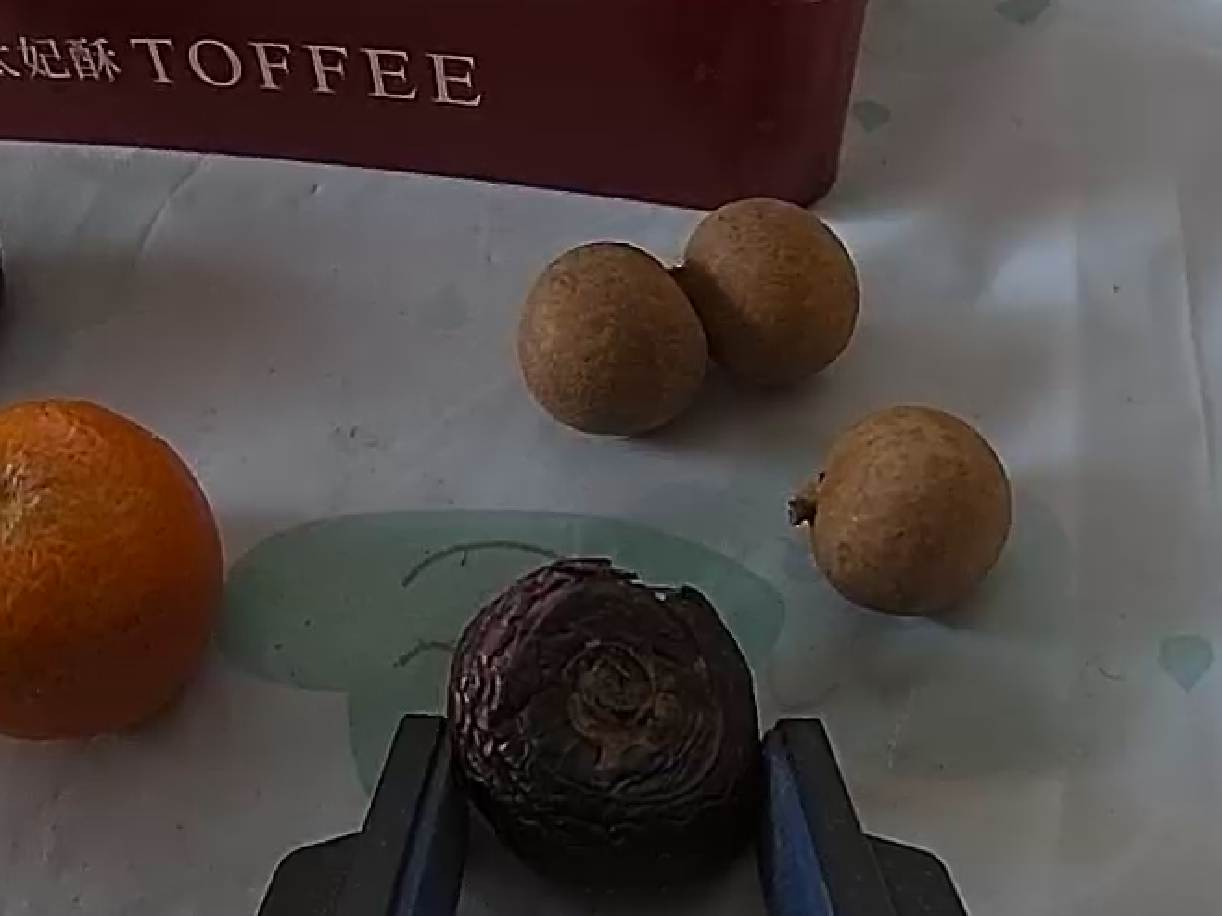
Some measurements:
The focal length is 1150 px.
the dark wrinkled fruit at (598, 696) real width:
3.0 cm
